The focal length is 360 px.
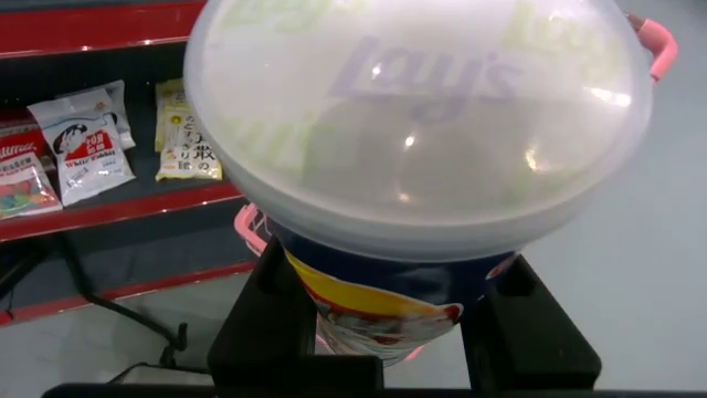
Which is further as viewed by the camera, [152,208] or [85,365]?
[85,365]

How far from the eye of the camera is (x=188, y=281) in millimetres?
1113

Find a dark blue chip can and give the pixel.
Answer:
(409, 166)

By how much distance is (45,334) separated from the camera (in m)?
1.06

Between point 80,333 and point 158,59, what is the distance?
84.3 centimetres

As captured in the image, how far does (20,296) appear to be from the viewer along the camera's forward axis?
3.383ft

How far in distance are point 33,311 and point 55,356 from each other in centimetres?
14.6

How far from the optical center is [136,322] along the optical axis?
3.604ft

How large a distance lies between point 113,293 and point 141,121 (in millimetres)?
563

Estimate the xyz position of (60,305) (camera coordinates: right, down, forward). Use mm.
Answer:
(-837, 305, 1050)

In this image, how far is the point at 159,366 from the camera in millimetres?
997

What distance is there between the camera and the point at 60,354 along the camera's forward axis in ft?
3.46

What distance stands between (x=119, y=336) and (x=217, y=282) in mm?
310

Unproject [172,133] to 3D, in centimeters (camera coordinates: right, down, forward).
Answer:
(-38.0, -14.3, 77.8)

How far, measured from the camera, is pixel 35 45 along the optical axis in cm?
39.1

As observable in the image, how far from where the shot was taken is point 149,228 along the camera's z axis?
112.5 cm

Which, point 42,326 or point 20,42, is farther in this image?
point 42,326
